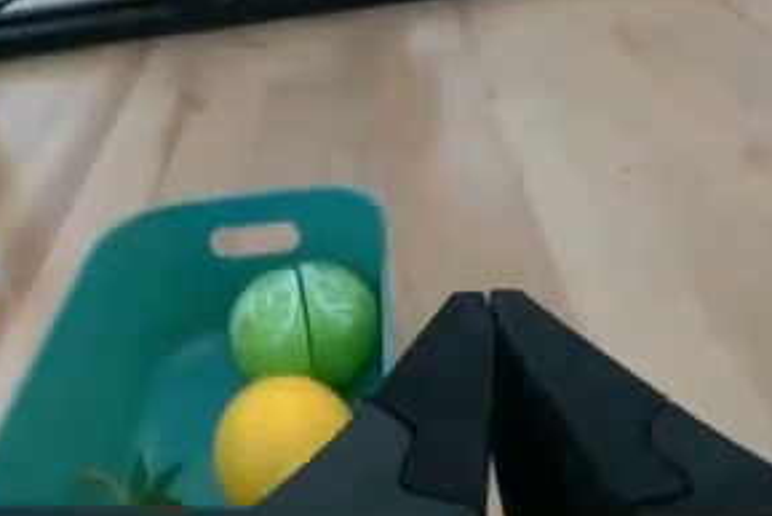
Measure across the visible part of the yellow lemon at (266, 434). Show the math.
Actual span ≈ 3.6 cm
Edge pixels: (220, 481), (318, 383)
Span in the image = √((318 − 220)² + (481 − 383)²) = 139 px
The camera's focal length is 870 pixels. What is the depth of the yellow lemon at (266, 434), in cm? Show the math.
Distance from the camera = focal length × actual span ÷ span in the image = 870 × 3.6 ÷ 139 = 22.5 cm
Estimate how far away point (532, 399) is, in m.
0.079
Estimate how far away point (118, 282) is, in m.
0.307
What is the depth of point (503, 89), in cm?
52.3
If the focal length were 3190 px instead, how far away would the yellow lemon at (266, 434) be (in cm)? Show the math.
Distance from the camera = focal length × actual span ÷ span in the image = 3190 × 3.6 ÷ 139 = 82.6 cm
